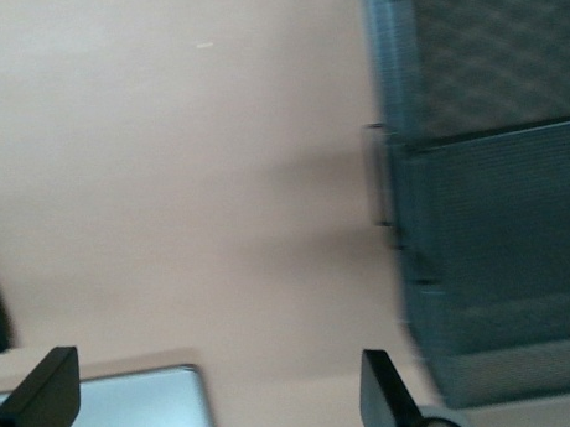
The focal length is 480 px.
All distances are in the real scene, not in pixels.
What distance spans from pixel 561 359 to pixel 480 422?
97 millimetres

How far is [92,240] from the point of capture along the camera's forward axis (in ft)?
1.45

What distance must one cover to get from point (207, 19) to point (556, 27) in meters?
0.29

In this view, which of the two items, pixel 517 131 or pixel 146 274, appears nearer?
pixel 517 131

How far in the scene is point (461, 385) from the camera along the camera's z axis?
0.36m

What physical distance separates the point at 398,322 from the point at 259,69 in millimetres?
268

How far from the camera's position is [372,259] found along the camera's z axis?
17.73 inches

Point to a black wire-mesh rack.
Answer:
(513, 198)

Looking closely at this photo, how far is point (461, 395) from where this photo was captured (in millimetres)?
355

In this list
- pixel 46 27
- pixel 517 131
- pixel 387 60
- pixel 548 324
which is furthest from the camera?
pixel 548 324

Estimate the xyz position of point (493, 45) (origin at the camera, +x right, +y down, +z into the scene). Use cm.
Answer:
(17.4, -14.1, 40.3)

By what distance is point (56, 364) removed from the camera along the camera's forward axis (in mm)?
134

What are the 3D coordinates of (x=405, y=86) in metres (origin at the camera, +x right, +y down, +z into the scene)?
(0.075, -0.080, 0.300)

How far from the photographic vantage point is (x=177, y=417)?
1.586 ft

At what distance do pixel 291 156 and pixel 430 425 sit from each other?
1.076 feet

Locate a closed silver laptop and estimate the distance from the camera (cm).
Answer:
[104,422], 48.5 cm

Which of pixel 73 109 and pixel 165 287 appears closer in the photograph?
pixel 73 109

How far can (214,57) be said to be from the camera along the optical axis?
0.40 m

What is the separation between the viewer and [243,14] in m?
0.39
